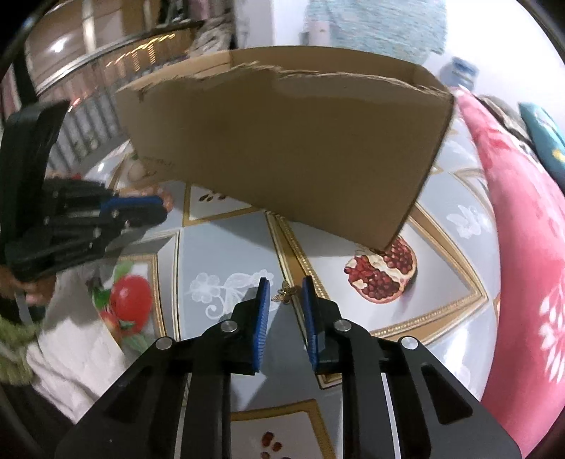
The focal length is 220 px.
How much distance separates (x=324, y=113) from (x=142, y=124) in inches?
7.15

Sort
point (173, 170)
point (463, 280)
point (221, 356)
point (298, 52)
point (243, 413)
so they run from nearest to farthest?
point (221, 356)
point (243, 413)
point (463, 280)
point (173, 170)
point (298, 52)

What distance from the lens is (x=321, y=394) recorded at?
91mm

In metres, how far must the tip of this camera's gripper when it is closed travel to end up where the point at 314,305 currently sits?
0.038

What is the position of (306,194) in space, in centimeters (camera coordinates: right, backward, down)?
(1.1, -13.7, -2.5)

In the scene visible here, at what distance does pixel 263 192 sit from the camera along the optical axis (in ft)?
0.516

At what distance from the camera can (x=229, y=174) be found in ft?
0.521

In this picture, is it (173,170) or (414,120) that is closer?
(414,120)

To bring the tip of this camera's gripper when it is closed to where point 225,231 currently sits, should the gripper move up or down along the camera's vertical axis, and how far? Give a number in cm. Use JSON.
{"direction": "up", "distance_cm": 3.7}

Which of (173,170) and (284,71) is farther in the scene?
(173,170)

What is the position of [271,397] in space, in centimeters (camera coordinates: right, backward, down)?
(-0.9, -9.1, 8.7)

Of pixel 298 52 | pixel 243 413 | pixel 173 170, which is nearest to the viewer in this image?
pixel 243 413

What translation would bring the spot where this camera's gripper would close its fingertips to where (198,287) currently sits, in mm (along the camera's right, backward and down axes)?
(-60, -3, 0)

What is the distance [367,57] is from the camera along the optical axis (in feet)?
0.645

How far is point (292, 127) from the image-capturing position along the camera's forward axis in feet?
0.340

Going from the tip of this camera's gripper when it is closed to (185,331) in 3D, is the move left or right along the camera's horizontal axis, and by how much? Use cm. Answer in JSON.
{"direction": "left", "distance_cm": 6.5}

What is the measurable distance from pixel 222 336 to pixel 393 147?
10.7 cm

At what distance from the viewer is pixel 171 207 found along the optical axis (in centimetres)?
17.9

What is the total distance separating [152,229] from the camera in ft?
0.541

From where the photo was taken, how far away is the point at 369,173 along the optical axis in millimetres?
103

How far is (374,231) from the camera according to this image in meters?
0.132

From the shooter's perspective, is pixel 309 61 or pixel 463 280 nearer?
pixel 463 280

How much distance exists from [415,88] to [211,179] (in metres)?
0.164

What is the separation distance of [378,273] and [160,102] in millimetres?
205

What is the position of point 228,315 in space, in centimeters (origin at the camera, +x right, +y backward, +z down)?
(-3.6, -12.1, 5.0)

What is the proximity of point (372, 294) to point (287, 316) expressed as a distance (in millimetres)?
54

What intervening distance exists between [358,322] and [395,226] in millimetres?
62
